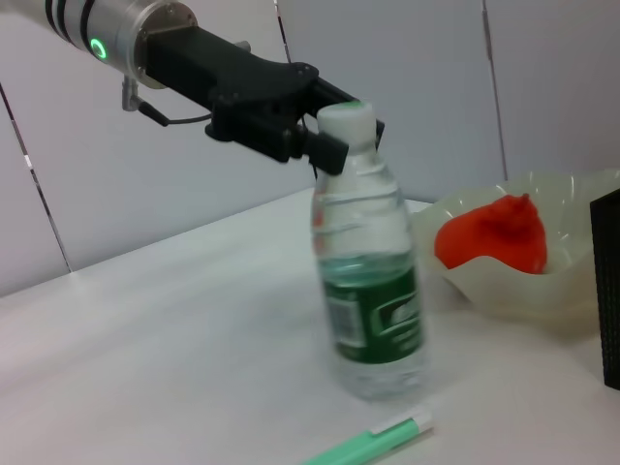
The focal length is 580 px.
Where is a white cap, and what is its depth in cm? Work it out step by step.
Location: (350, 121)
Opposite edges: (320, 130), (375, 121)
Size in the image = sqrt((375 - 320)^2 + (130 - 121)^2) = 56 px
Actual size: about 3.1 cm
Depth = focal length * actual size / size in the image = 580 * 3.1 / 56 = 32.1 cm
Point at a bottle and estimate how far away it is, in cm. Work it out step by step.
Location: (360, 215)
Opposite edges: (345, 104), (383, 397)
Size in the image = sqrt((383 - 345)^2 + (397 - 104)^2) = 295 px
Actual size: about 18.4 cm
Depth = focal length * actual size / size in the image = 580 * 18.4 / 295 = 36.2 cm
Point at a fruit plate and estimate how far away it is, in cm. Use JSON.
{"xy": [563, 293], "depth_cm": 38.4}
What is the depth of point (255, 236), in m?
0.77
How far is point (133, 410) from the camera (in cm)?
42.6
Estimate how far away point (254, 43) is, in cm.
87.3
